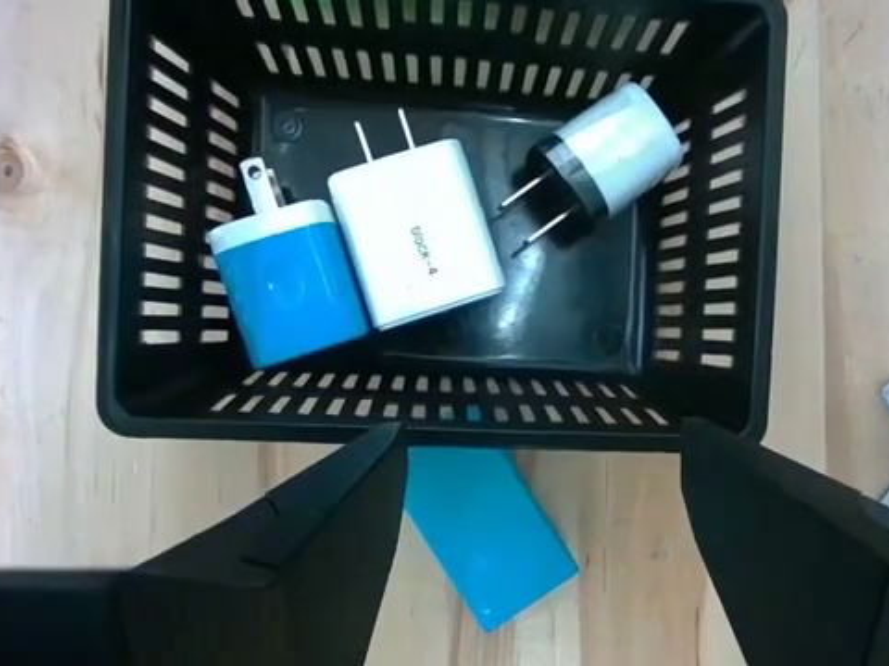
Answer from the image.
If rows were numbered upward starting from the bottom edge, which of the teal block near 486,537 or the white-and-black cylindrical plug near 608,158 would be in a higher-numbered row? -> The white-and-black cylindrical plug
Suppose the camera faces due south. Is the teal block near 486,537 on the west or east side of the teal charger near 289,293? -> West
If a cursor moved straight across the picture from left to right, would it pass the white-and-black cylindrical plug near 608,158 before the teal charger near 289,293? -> No
